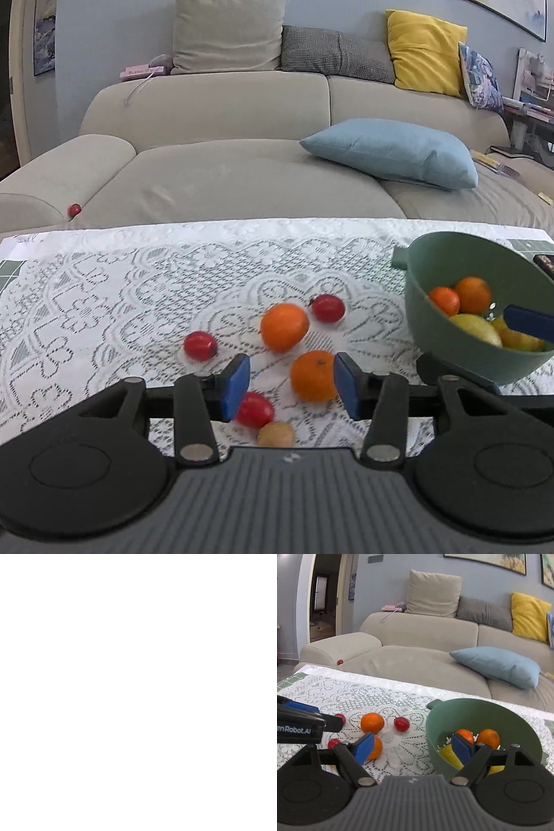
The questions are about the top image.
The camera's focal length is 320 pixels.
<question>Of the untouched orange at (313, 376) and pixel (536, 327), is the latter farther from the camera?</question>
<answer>Nope</answer>
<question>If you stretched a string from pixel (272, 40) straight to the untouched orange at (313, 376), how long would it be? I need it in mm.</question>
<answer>1305 millimetres</answer>
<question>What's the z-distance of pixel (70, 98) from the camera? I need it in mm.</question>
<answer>1081 millimetres</answer>
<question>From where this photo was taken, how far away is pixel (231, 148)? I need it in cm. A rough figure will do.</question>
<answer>87 centimetres</answer>
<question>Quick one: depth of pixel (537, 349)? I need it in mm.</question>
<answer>219 millimetres</answer>
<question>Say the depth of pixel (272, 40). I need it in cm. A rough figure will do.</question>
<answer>103 centimetres</answer>
